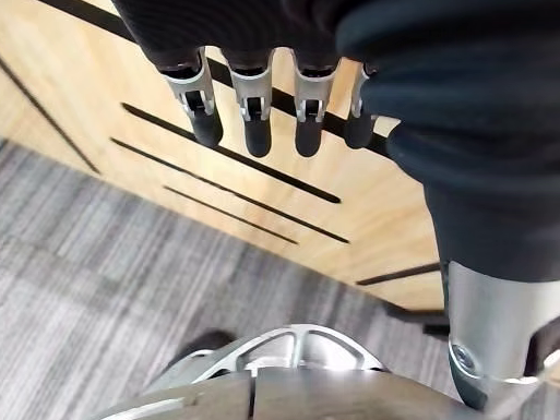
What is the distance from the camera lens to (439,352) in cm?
59.9

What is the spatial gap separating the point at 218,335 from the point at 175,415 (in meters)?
0.464

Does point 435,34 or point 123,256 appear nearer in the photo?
point 435,34

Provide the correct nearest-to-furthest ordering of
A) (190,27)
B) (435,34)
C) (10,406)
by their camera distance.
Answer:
(435,34), (190,27), (10,406)

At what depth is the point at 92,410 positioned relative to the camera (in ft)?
1.585

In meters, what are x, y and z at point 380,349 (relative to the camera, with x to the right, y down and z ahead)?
(0.184, 0.255, 0.580)

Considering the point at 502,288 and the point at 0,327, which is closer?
the point at 502,288

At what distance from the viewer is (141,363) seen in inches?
20.23

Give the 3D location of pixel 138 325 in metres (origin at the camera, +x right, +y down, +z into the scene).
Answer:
(-0.228, 0.188, 0.533)

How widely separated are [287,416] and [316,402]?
0.038ft

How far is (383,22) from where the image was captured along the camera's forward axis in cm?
4.8

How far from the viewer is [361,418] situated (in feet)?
0.279

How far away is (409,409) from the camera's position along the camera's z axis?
86mm

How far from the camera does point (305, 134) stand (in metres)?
0.157

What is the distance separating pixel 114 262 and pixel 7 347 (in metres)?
0.188

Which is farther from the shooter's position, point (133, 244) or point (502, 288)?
point (133, 244)

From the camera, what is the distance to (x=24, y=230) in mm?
562

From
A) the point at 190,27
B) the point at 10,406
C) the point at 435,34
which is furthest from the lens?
the point at 10,406

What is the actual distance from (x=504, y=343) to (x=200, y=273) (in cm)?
54.6

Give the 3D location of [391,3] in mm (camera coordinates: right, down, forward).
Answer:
(15, -28, 47)

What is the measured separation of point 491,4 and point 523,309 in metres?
0.055

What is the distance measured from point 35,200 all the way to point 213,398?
0.615 m

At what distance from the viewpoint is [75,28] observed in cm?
20.8
